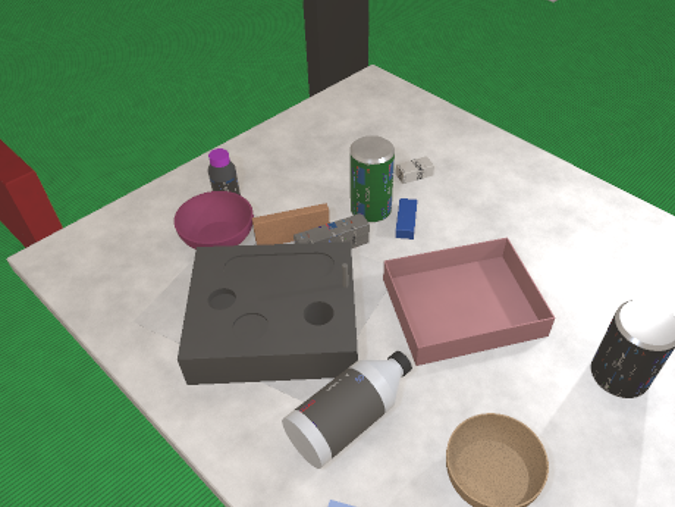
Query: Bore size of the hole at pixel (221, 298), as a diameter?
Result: 36 millimeters.
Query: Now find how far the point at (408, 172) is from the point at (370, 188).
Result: 130 millimeters.
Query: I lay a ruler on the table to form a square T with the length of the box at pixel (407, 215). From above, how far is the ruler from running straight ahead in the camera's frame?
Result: 81 deg.
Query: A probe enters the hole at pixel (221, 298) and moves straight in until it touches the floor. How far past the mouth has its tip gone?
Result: 11 millimeters.
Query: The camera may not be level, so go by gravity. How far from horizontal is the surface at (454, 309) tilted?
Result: 0 deg.
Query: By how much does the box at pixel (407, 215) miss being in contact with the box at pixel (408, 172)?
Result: 56 millimeters.
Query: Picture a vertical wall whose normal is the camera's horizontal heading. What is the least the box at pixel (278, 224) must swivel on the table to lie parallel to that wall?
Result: 16 deg.
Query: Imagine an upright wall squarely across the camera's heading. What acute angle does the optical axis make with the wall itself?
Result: 44 deg.
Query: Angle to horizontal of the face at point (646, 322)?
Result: 0 deg.
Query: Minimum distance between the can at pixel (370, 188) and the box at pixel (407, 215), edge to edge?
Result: 11 millimeters.
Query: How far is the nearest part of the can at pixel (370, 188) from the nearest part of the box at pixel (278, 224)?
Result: 46 millimeters.
